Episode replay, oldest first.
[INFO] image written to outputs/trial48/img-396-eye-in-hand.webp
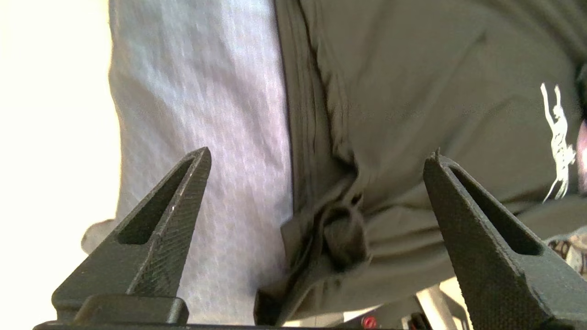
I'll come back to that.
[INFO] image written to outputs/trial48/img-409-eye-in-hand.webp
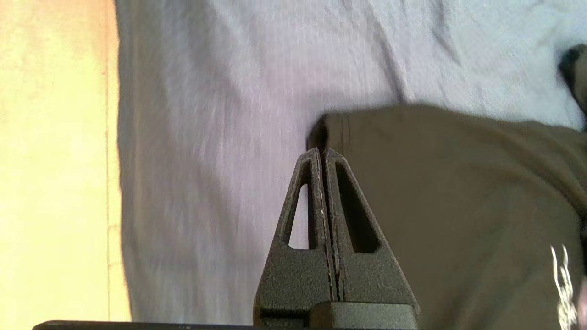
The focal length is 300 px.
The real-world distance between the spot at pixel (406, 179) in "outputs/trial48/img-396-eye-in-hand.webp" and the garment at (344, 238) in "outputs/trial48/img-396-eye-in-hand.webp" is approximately 2.9 inches.
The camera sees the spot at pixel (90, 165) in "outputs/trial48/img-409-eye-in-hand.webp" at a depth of 25.2 inches.
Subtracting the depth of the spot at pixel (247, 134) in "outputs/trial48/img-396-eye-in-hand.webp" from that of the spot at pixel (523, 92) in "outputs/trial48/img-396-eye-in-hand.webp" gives 4.1 inches.
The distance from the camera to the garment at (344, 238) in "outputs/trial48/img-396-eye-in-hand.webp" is 8.3 inches.
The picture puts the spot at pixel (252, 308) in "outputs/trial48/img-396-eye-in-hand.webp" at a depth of 8.6 inches.
